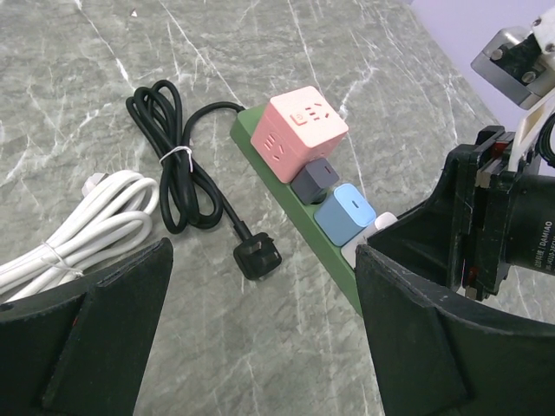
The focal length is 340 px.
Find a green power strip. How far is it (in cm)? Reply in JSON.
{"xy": [299, 212], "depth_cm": 33.9}
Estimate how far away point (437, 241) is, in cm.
23.0
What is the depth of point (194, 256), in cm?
29.9
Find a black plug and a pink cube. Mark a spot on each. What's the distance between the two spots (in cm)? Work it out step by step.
Black plug: at (257, 256), depth ~ 29.8 cm
Pink cube: at (299, 129), depth ~ 29.4 cm
Difference across the image ~ 11.6 cm
Depth difference = 29.8 - 29.4 = 0.4 cm
Total distance = sqrt(difference across the image**2 + depth difference**2) = sqrt(11.6**2 + 0.4**2) = 11.6 cm
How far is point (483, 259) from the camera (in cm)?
19.9
